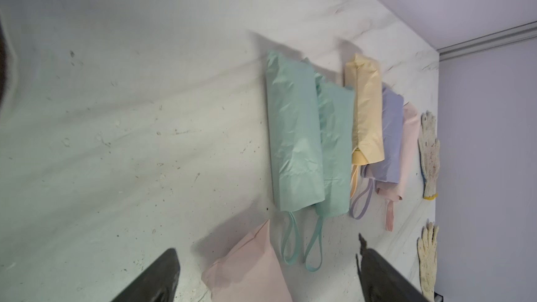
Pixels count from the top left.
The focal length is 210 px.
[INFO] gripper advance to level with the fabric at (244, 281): 5.9 cm
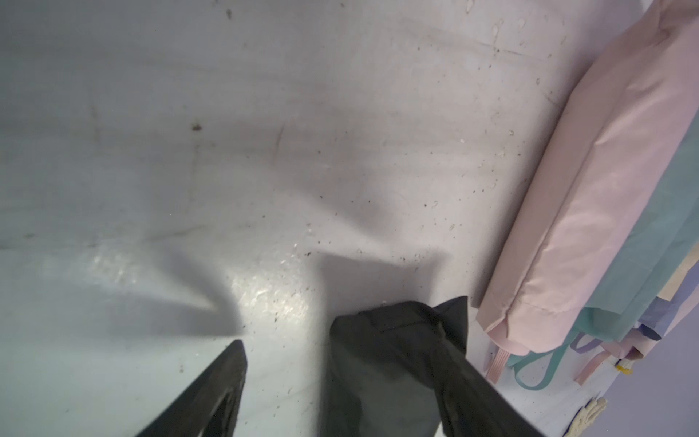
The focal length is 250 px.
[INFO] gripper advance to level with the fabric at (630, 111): 5.3 cm
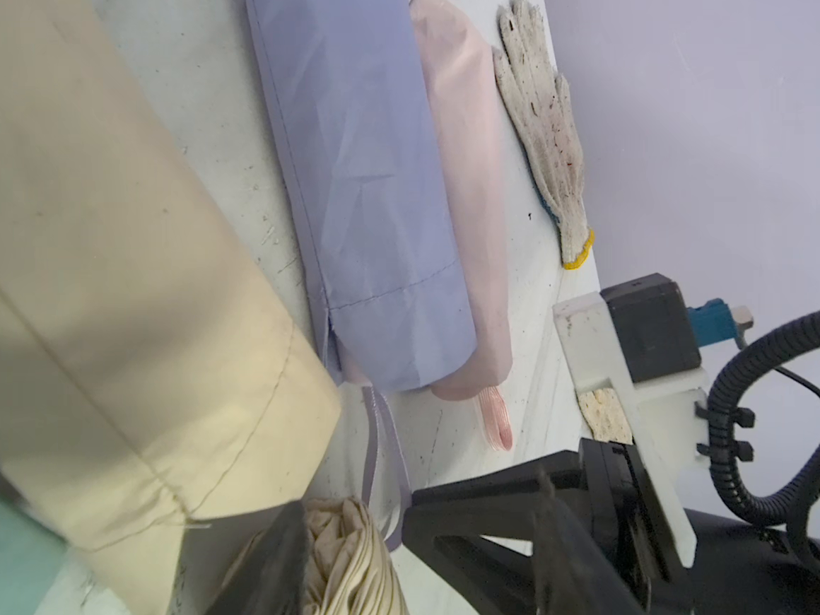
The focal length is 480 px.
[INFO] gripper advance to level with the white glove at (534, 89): 36.0 cm
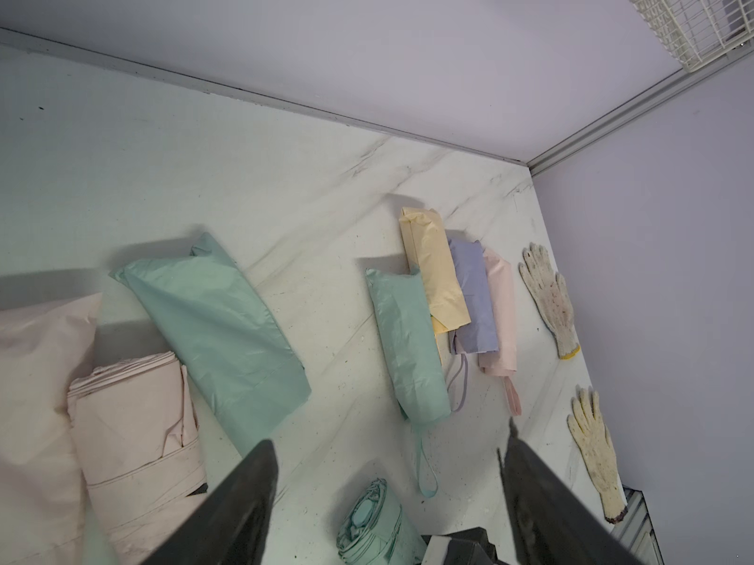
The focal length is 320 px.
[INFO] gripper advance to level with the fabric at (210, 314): 17.9 cm
